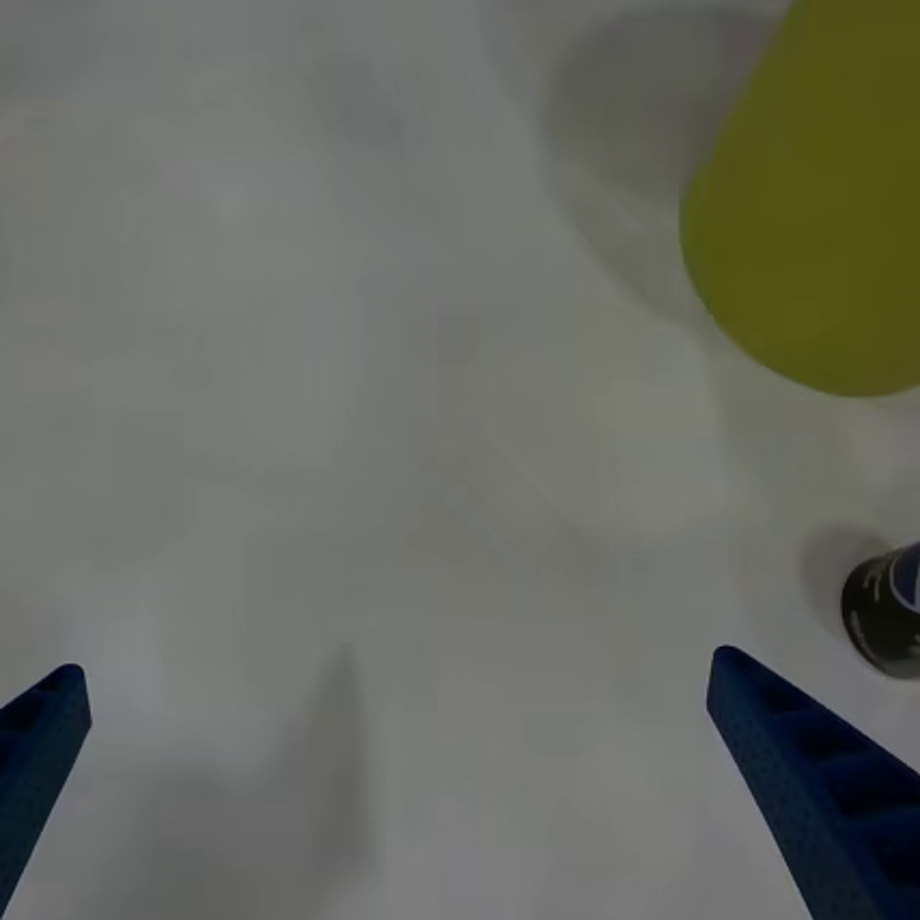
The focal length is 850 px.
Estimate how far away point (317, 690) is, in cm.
30.6
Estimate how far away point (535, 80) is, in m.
0.435
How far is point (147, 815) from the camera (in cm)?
28.0
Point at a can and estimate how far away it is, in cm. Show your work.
Position in the image: (886, 610)
Edges: (880, 556), (880, 671)
Span in the image = 671 - 556 = 115 px
True span ~ 4.7 cm
Distance = focal length * true span / span in the image = 850 * 4.7 / 115 = 34.7 cm
